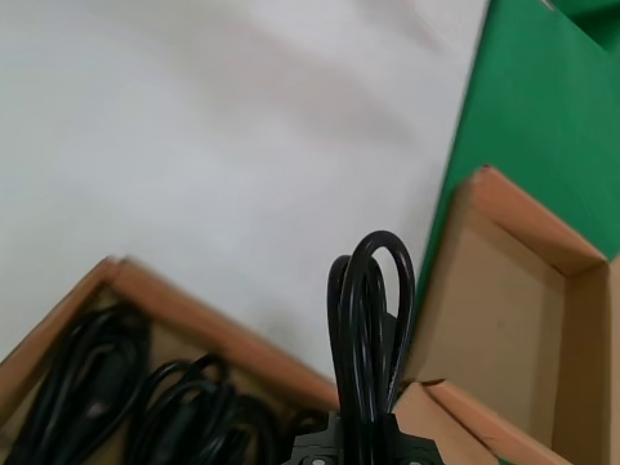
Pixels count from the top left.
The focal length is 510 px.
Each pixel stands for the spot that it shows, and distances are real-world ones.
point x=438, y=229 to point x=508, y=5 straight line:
49.4 centimeters
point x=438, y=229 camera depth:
49.0 centimeters
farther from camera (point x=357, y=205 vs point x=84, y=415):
Point x=357, y=205
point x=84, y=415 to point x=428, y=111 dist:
45.7 centimeters
